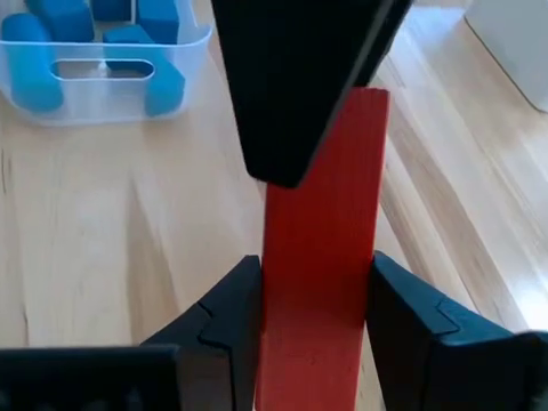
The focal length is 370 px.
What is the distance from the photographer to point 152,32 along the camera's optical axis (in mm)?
297

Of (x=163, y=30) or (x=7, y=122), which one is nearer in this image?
(x=7, y=122)

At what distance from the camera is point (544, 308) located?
0.324 m

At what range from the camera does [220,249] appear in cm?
26.2

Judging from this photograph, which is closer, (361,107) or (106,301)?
(361,107)

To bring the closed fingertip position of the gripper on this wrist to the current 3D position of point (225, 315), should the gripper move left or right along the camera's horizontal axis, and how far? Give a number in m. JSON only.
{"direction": "left", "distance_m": 0.020}

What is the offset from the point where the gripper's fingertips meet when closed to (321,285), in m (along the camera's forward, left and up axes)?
(-0.013, -0.002, -0.002)

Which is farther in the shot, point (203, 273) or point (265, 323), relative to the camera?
point (203, 273)

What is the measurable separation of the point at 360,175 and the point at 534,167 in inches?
16.31

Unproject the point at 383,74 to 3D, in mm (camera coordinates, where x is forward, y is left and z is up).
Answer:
(401, -118, 142)

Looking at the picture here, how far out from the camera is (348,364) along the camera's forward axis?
100mm

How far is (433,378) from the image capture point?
59mm

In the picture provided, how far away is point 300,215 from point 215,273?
172 millimetres

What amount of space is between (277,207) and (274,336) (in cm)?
3.5

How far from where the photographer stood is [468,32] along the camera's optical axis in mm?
493

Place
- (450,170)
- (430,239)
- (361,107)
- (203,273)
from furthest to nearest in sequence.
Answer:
(450,170) > (430,239) > (203,273) > (361,107)

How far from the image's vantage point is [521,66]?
1.493 feet

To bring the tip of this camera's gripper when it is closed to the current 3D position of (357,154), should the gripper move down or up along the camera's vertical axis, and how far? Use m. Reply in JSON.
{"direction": "up", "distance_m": 0.031}

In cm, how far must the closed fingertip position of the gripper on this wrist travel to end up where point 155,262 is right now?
16.3

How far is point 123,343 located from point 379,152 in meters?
0.196

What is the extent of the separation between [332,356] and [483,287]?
0.272 meters

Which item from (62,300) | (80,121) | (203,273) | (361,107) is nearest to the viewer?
(361,107)

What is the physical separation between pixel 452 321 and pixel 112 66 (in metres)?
0.244

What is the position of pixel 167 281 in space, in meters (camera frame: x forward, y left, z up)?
(0.242, 0.070, -0.050)

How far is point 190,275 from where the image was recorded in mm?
248

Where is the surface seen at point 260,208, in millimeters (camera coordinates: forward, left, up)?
(285, 10, -2)

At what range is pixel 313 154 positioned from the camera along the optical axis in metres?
0.069
